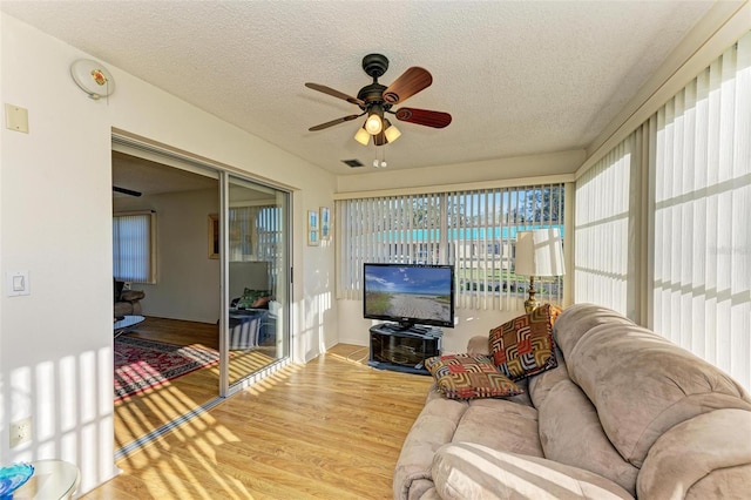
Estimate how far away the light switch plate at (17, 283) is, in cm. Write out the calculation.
Endpoints: (18, 271), (18, 296)
Actual size ≈ 12.2 cm
Size in the image = 296 − 271 = 25 px
Focal length ≈ 310 px
Distance = focal length × actual size ÷ size in the image = 310 × 12.2 ÷ 25 = 151.3 cm
